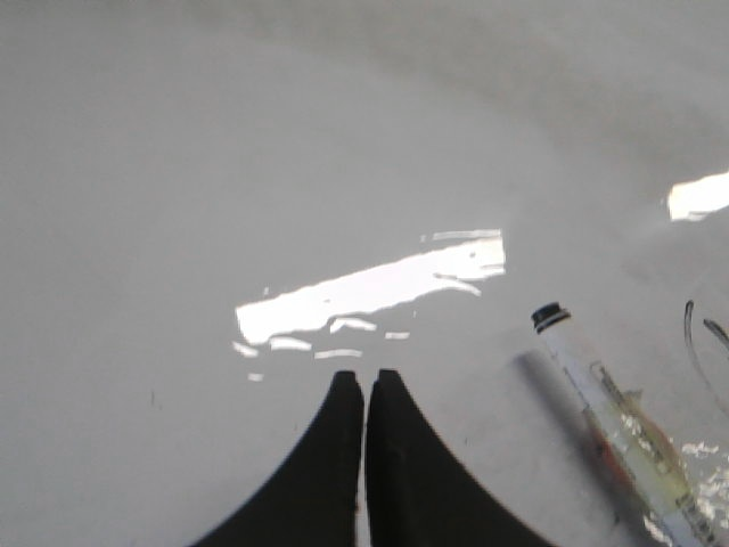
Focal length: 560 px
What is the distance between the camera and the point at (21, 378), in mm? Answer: Maybe 210 mm.
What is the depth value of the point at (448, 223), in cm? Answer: Its depth is about 28.2 cm.
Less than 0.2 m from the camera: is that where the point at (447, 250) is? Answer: no
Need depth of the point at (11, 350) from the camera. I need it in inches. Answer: Its depth is about 8.5 in.
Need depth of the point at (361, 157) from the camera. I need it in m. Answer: 0.299 m, roughly.
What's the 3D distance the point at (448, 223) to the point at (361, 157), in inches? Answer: Somewhere around 2.3 in.
